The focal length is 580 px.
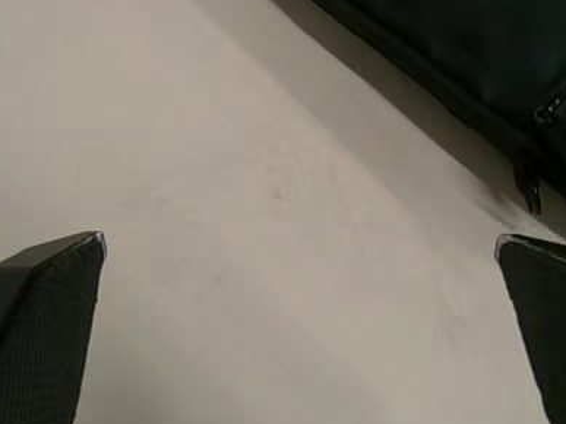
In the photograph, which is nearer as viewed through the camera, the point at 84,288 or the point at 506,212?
the point at 84,288

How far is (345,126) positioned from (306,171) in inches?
1.12

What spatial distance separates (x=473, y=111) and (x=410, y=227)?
0.052 m

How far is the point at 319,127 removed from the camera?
24.7 cm

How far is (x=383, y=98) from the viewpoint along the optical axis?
0.254m

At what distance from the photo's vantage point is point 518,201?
0.227 metres

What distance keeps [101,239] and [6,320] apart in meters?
0.042

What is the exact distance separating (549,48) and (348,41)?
0.087m

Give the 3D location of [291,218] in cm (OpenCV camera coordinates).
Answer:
(0.3, 0.3, 23.3)

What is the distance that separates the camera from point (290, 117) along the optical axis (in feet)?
0.816

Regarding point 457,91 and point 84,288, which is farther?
point 457,91

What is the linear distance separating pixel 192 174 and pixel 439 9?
123 millimetres

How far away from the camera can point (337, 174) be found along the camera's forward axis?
23.7cm

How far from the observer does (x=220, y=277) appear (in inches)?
8.76

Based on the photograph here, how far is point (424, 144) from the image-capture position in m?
0.242

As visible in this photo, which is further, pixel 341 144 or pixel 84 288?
pixel 341 144

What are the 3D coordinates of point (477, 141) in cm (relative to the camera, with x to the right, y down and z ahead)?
(7.9, -2.9, 24.1)

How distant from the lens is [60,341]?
7.8 centimetres

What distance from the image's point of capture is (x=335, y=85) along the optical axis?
26.0cm

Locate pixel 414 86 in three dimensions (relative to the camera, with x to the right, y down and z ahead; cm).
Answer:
(5.8, -5.5, 25.6)

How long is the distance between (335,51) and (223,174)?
3.18 inches
